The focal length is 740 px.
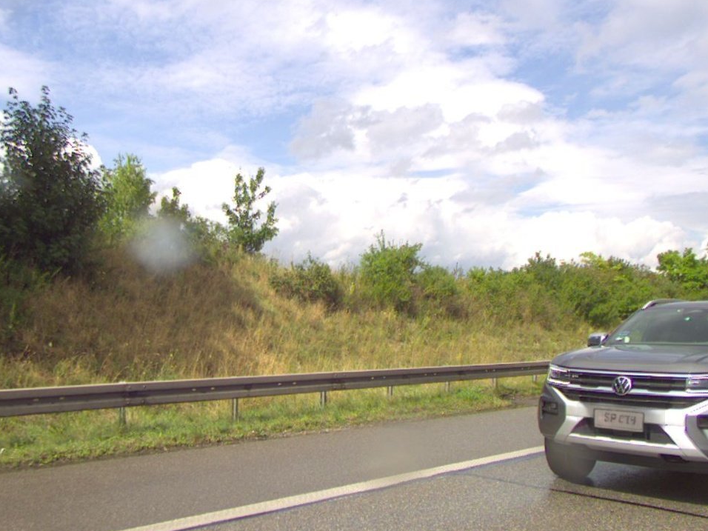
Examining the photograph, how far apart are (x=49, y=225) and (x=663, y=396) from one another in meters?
11.7

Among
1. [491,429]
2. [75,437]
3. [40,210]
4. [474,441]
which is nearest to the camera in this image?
[75,437]

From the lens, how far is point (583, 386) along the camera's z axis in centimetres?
713

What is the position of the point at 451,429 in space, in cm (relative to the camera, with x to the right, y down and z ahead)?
(138, 228, 1076)

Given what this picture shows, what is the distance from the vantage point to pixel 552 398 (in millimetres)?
7396

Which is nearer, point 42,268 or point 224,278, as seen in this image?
point 42,268

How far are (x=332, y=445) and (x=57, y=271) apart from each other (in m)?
8.38

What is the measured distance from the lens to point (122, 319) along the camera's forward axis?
1484 cm

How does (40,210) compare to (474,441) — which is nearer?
(474,441)

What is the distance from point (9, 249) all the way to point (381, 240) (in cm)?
1683

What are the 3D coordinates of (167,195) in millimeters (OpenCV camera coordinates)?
(-5967, -2178, 23180)

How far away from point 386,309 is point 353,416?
14807mm

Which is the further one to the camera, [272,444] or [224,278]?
[224,278]

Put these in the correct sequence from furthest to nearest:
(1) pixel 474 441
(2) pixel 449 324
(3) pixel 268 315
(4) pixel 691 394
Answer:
(2) pixel 449 324
(3) pixel 268 315
(1) pixel 474 441
(4) pixel 691 394

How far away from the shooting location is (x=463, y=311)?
99.0 ft

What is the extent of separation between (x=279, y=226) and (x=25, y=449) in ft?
64.4

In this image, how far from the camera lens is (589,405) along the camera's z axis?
6995 millimetres

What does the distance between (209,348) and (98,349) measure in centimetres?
312

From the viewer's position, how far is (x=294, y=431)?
10.4 metres

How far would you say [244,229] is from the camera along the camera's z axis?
26101 mm

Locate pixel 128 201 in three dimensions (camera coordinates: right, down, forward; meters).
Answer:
(-11.94, -3.31, 38.12)

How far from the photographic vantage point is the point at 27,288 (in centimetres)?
1341

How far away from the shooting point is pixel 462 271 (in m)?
32.3
